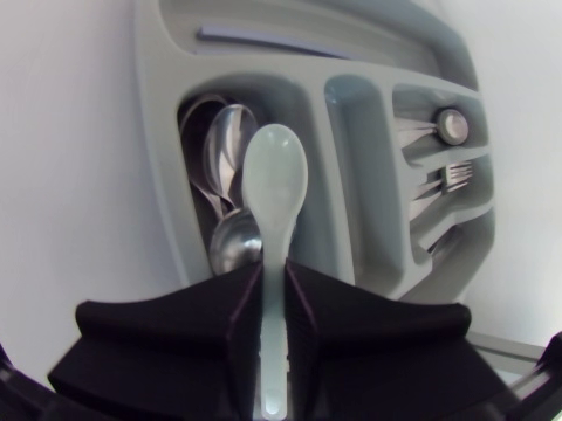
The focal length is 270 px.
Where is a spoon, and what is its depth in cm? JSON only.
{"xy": [232, 130], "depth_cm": 10.7}
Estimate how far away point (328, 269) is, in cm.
12.5
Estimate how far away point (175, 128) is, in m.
0.088
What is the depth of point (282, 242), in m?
0.102
